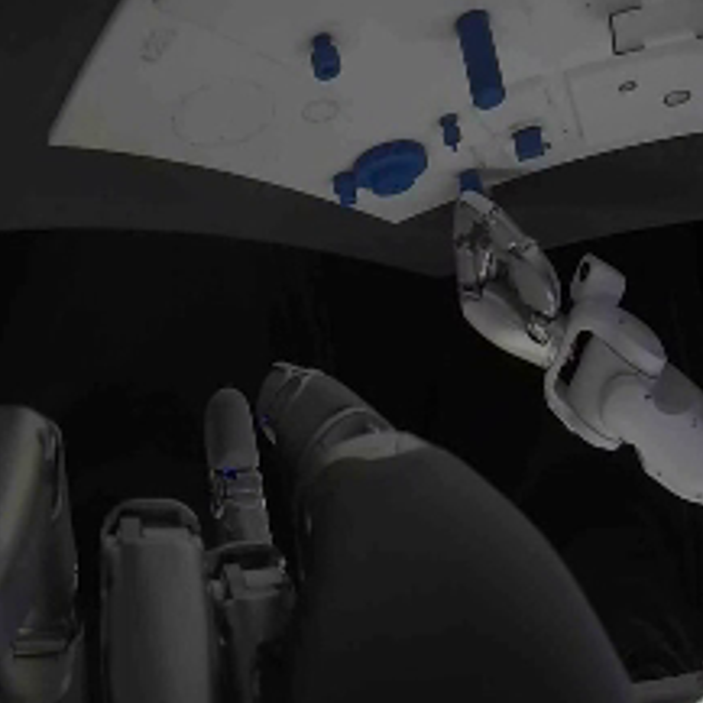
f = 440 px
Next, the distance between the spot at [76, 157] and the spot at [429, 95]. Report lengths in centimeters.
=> 24.7 centimeters.
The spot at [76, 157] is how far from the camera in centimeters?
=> 26.3 centimeters.
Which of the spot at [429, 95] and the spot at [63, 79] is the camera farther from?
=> The spot at [429, 95].
